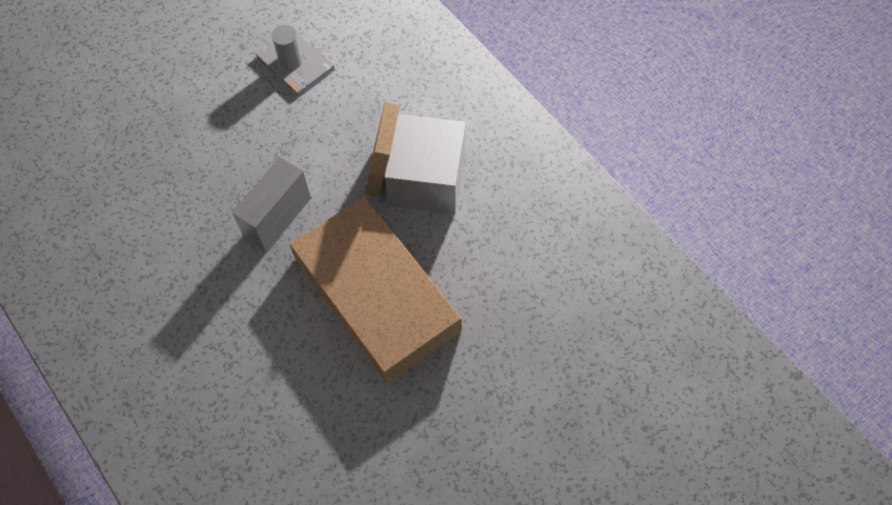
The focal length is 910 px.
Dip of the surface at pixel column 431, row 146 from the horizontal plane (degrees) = 0
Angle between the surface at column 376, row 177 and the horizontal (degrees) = 90
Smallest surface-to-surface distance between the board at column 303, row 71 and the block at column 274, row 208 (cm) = 10.6
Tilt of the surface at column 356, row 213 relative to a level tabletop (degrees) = 0
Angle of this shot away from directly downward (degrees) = 25
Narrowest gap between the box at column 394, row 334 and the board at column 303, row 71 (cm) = 16.0
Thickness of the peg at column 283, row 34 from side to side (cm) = 2.6
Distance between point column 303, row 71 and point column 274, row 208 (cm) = 19.3
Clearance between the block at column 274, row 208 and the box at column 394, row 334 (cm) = 2.8
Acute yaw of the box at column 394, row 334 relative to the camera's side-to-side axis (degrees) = 54
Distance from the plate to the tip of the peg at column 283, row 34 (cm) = 4.3
